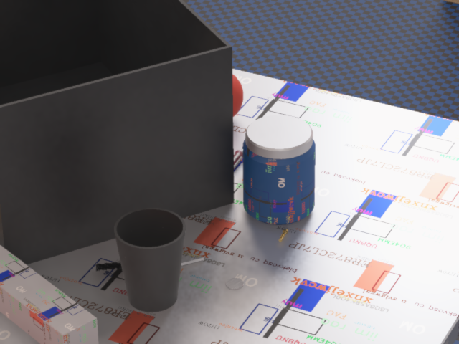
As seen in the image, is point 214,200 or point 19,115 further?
point 214,200

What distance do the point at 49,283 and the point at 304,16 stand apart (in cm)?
234.0

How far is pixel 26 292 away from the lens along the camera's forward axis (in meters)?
2.046

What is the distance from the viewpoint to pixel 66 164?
2113 mm

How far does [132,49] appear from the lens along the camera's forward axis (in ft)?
7.972

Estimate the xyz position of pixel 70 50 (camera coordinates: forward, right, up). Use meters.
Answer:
(2.521, -0.218, 0.167)

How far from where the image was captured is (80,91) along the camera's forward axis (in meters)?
2.072

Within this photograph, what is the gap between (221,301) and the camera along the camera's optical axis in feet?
6.867

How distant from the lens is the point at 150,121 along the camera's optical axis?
7.019 feet

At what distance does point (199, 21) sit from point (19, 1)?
0.349 metres

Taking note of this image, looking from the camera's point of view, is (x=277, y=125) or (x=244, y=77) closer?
(x=277, y=125)

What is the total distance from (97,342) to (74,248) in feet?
0.616

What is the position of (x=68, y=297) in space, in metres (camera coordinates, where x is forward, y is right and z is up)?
(2.036, -0.179, -0.140)

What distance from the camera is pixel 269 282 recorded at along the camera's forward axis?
6.961ft

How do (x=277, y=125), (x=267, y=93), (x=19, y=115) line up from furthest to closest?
(x=267, y=93) → (x=277, y=125) → (x=19, y=115)

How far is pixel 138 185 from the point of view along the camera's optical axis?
7.146 ft

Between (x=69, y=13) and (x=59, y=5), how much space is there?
21 mm
